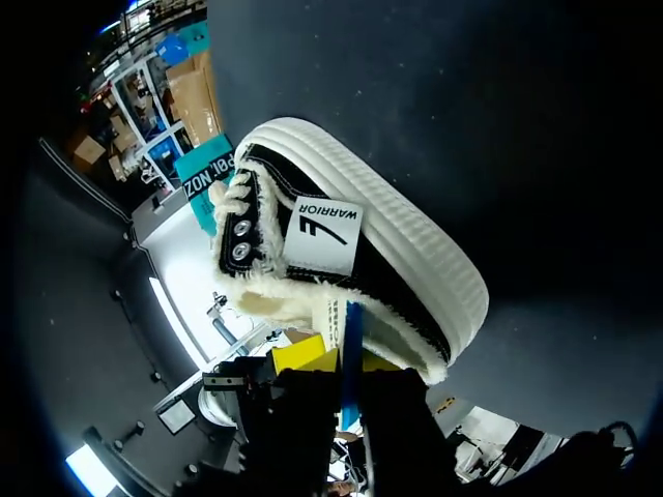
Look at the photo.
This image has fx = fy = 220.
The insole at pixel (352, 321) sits 3.9 in from the camera.
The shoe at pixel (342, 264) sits 4.1 in from the camera.
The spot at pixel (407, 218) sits 4.0 in from the camera.
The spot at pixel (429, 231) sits 3.9 in from the camera.
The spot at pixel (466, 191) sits 3.2 in from the camera.
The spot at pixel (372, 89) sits 3.2 in from the camera.
